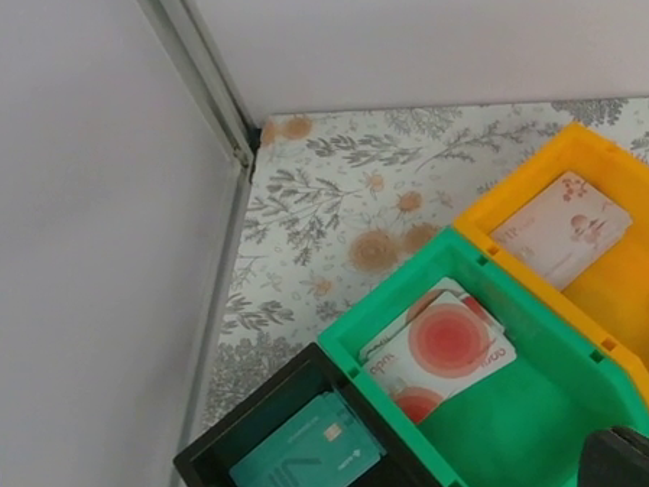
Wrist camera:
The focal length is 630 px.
Q1. which one closer to camera, pixel <458, 38> or pixel <31, 360>? Use a full sentence.
A1. Comparing pixel <458, 38> and pixel <31, 360>, the smaller distance from the camera belongs to pixel <31, 360>.

Q2. Report the depth value at pixel <223, 311>. I need it in centimeters. Tell me briefly.
A2. The camera sees pixel <223, 311> at a depth of 56.9 cm.

Q3. In this picture, how far from the camera is pixel <466, 158>? I need it in centimeters. Use a full sentence.
A3. From the viewpoint of this photo, pixel <466, 158> is 55.2 cm away.

Q4. Which would the camera see as farther away: pixel <184, 35> or pixel <252, 448>? Use a full sentence.
A4. In terms of distance to the camera, between pixel <184, 35> and pixel <252, 448> the larger belongs to pixel <184, 35>.

Q5. How far away does pixel <109, 133> sit from the point where this was shot? I need it in centimeters. Tell me briefly.
A5. The image puts pixel <109, 133> at a depth of 44.2 cm.

